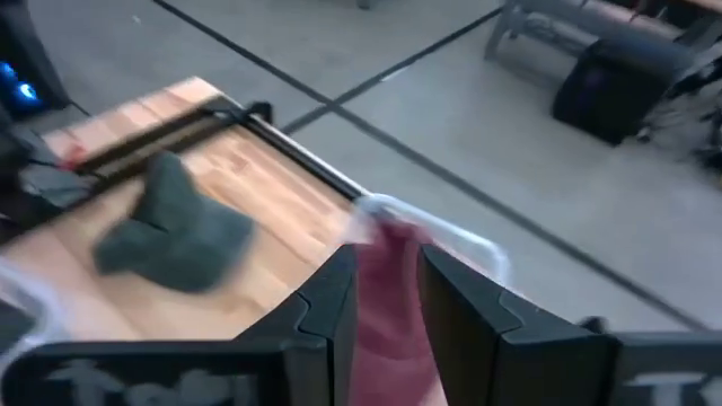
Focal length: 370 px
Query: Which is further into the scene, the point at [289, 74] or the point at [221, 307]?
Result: the point at [289, 74]
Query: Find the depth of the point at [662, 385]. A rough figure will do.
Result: 4 cm
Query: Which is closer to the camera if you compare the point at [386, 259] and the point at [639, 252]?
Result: the point at [386, 259]
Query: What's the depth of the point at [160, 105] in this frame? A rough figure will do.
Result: 73 cm
